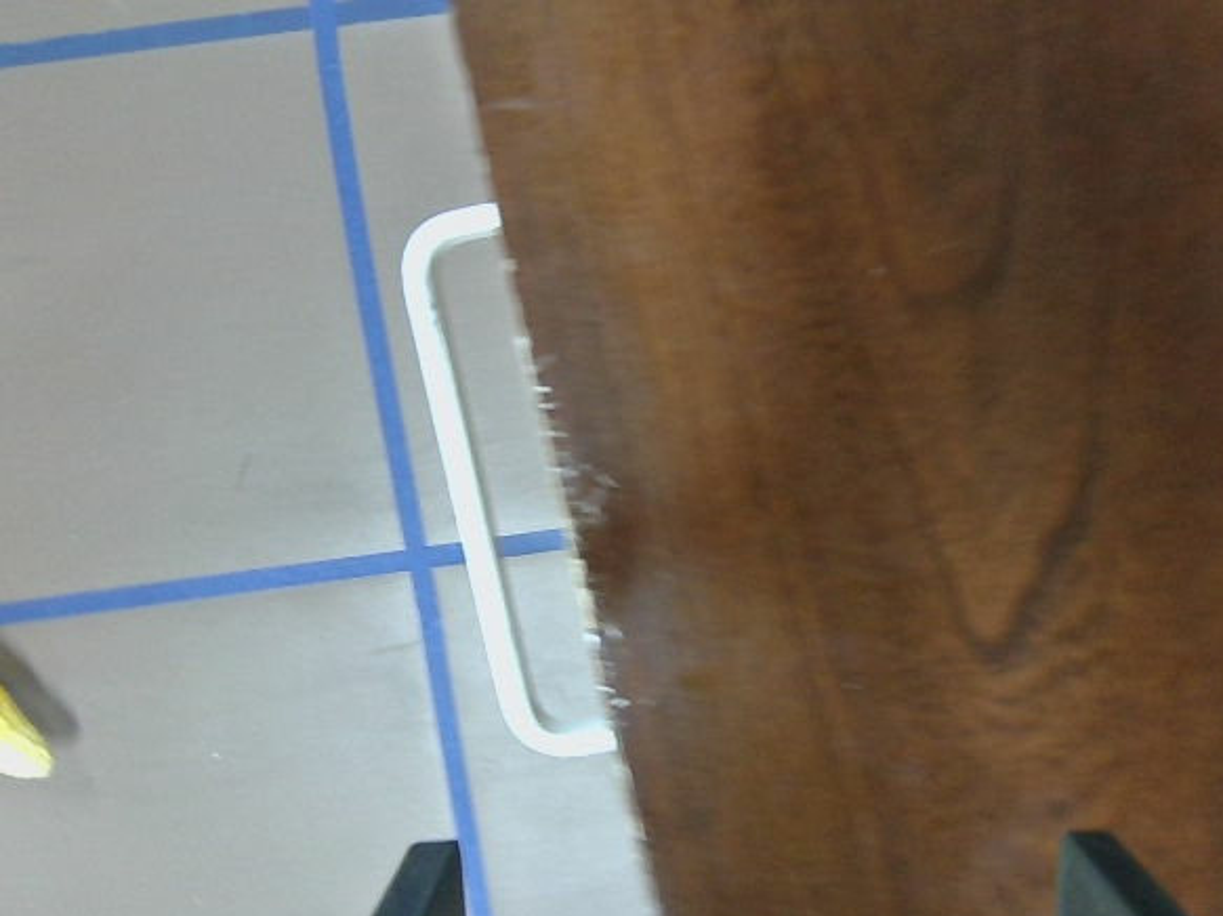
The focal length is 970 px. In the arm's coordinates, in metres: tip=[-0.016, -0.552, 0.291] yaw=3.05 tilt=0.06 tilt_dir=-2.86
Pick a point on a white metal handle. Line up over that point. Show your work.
White metal handle: at (526, 715)
Going straight down, the gripper lands at: (711, 706)
Offset right in the picture ≈ -0.071 m
Offset up in the picture ≈ -0.065 m
Picture right, in the arm's axes = (cos(yaw), sin(yaw)) = (cos(3.05), sin(3.05)) = (-0.996, 0.091)
Picture up, in the arm's axes = (-sin(yaw), cos(yaw)) = (-0.091, -0.996)
Move = offset right * picture right + offset up * picture up = -0.071 * (-0.996, 0.091) + (-0.065) * (-0.091, -0.996) = (0.077, 0.058) m
Target = tip + move = (-0.016, -0.552) + (0.077, 0.058) = (0.061, -0.494) m
Length of the move = sqrt(0.077^2 + 0.058^2) = 0.096 m
Already lined up (within 0.02 m)? 0.096 >= 0.02, so no
